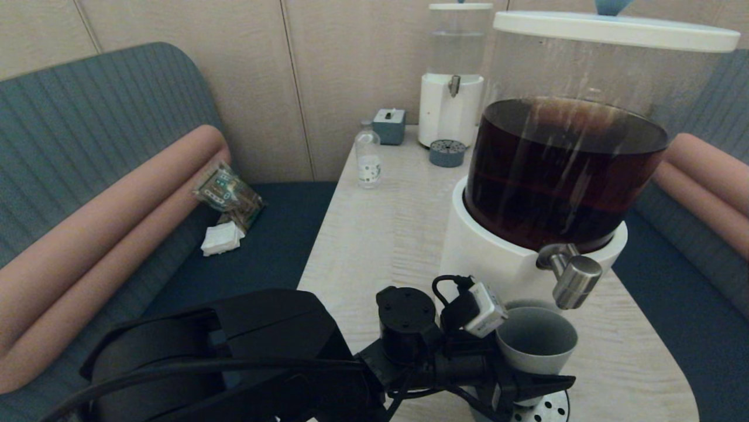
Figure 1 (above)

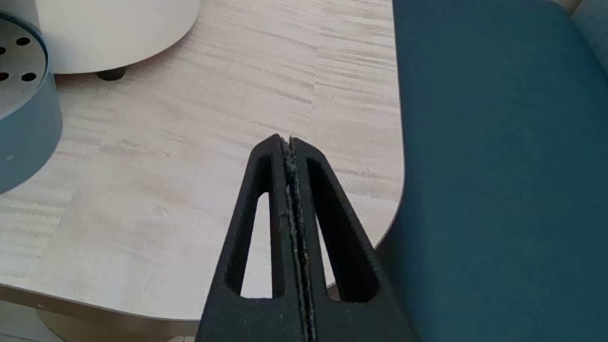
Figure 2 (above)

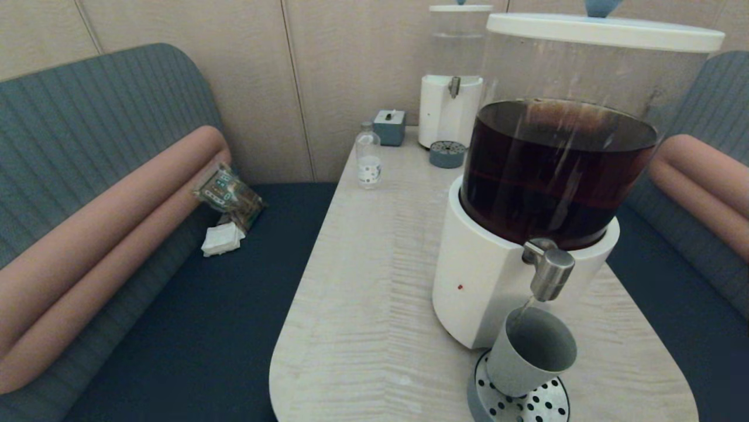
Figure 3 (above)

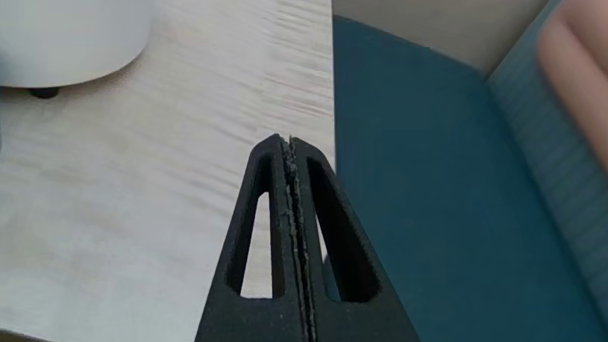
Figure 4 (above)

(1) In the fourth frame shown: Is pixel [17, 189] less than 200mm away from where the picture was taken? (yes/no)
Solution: No
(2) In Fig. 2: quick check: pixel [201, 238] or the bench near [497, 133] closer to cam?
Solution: Pixel [201, 238]
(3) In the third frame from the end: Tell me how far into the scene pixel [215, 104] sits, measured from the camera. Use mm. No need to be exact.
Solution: 346mm
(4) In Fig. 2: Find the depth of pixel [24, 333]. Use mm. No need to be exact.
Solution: 914mm
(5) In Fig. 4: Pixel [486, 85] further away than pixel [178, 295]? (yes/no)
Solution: Yes
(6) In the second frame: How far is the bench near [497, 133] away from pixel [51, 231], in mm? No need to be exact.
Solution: 798mm
